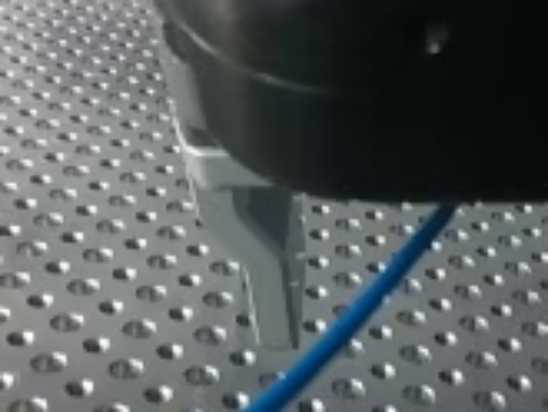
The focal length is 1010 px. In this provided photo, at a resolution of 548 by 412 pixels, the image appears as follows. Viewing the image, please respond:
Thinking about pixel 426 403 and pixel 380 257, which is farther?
pixel 380 257

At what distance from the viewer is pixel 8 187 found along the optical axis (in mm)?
371

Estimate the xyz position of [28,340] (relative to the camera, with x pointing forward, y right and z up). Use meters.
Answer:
(0.288, -0.068, -0.038)

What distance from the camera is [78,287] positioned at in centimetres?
31.5

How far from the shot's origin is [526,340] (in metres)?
0.303

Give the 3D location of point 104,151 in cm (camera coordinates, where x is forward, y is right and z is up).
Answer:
(40.3, -6.4, 2.1)

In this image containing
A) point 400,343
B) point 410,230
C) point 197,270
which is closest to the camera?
point 400,343

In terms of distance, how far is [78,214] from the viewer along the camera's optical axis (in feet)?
1.162

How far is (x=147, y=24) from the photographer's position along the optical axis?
1.822 ft

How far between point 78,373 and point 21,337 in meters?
0.025

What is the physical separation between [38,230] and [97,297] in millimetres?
46

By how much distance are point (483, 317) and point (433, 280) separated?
2.5 centimetres

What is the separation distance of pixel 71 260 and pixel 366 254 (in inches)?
3.80

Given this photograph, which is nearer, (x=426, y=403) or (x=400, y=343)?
(x=426, y=403)

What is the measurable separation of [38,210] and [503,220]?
16.8 cm

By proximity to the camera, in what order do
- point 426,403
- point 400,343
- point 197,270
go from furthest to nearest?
point 197,270 → point 400,343 → point 426,403

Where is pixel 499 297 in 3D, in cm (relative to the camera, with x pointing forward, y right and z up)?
(32.6, 7.4, -3.0)

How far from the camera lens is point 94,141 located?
41.1 centimetres

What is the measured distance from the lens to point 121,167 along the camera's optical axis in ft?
1.286

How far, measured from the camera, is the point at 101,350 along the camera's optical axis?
0.944ft

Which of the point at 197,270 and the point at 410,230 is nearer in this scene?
the point at 197,270

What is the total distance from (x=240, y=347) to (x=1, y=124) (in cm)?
17.5

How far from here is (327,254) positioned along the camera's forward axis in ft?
1.125
